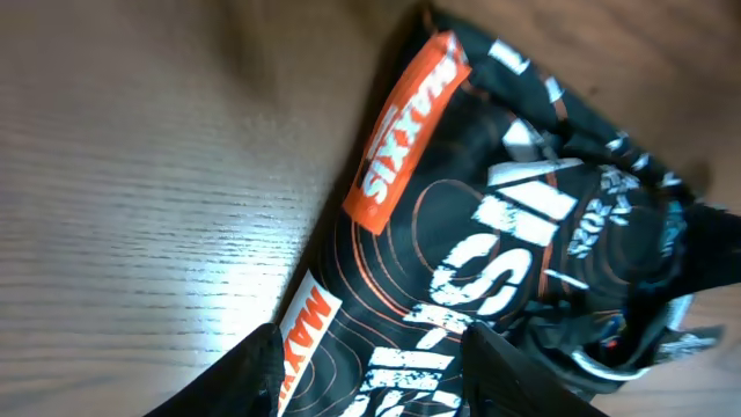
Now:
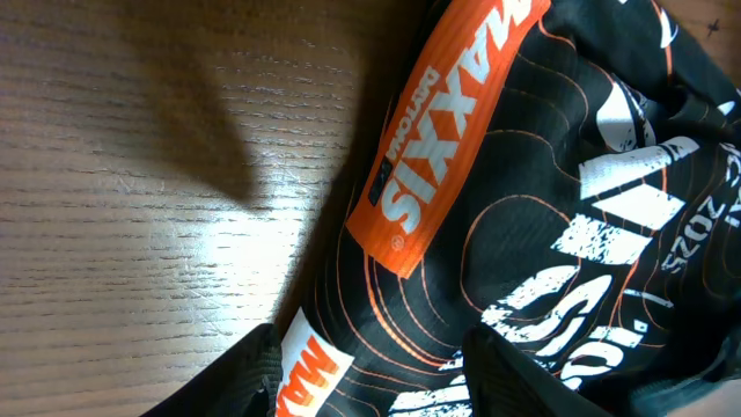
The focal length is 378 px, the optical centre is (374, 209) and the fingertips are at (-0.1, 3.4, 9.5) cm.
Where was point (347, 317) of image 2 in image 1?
[339, 269]
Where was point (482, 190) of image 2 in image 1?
[425, 176]
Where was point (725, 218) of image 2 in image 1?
[610, 217]
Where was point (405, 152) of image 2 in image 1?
[378, 153]
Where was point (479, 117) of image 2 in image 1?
[424, 134]
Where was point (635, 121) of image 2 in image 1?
[534, 145]
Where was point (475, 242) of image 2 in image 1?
[421, 210]
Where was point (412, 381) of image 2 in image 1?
[384, 331]
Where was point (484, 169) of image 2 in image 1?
[426, 163]
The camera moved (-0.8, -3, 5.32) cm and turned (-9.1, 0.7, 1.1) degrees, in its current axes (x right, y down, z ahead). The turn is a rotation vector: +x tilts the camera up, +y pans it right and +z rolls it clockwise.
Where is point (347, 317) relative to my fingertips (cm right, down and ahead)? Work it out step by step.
Same point in image 1: (339, 269)
Lens distortion: small
With the camera's turn undone = (339, 269) rotated by (9.1, -0.7, -1.1) degrees = (335, 209)
Shift in y = 209 - 317 = -108 px
Pixels from centre = 209 - 209 = 0 px
Depth = (focal length * move down - pixels from centre * move ahead) / shift = (378 * (-3) - 0 * 5.32) / (-108) = (-1134 - 0) / (-108) = -1134 / (-108) = 10.5 cm
Right of the camera = (x - centre x) * depth / focal length = (347 - 374) * 10.5 / 378 = -0.8 cm
Down from the camera = (y - centre y) * depth / focal length = (317 - 209) * 10.5 / 378 = 3.0 cm
Offset = (right, down, depth) - fingertips = (-0.8, 3.0, 10.5) - (-0.1, 3.4, 9.5) = (-0.7, -0.4, 1.0) cm
Is that point where the fingertips would close? maybe
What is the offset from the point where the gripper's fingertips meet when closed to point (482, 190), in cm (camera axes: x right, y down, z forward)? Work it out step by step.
Same point in image 1: (425, 176)
Lens distortion: small
With the camera's turn undone = (425, 176) rotated by (9.1, -0.7, -1.1) degrees = (420, 113)
Shift in y = 113 - 190 = -77 px
Pixels from centre = 113 - 209 = -96 px
Depth = (focal length * move down - pixels from centre * move ahead) / shift = (378 * (-3) - (-96) * 5.32) / (-77) = (-1134 - (-510.72)) / (-77) = -623.28 / (-77) = 8.1 cm
Right of the camera = (x - centre x) * depth / focal length = (482 - 374) * 8.1 / 378 = 2.3 cm
Down from the camera = (y - centre y) * depth / focal length = (190 - 209) * 8.1 / 378 = -0.4 cm
Offset = (right, down, depth) - fingertips = (2.3, -0.4, 8.1) - (-0.1, 3.4, 9.5) = (2.4, -3.8, -1.4) cm
Is that point where the fingertips would close? no
